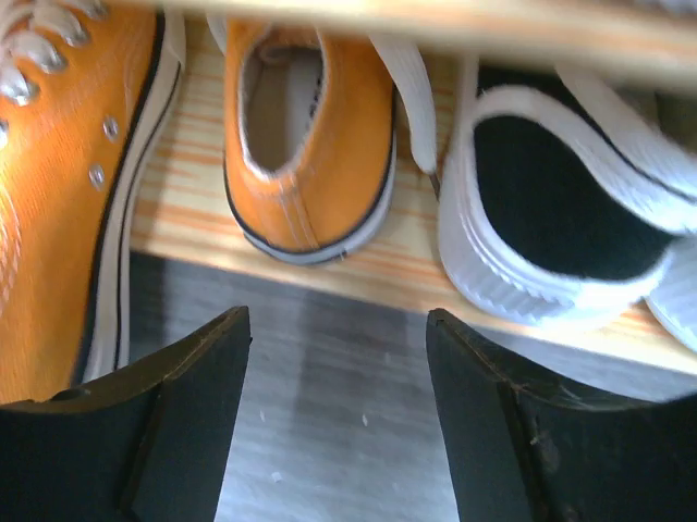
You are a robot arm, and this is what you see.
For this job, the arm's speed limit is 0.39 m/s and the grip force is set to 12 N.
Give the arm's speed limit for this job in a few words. 0.39 m/s
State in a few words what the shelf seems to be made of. Light-coloured wood
Let me know the depth of the orange shoe near (305, 141). Give it in inches. 4.7 inches
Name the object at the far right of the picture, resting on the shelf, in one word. Shoe
Give me the depth of the surface at (77, 400). Give it in inches. 2.8 inches
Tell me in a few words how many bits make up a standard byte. Eight bits
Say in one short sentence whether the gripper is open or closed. The gripper is open.
Measure how far the white sole near (521, 280) and the surface at (518, 198) are from each other. Give it in inches. 1.0 inches
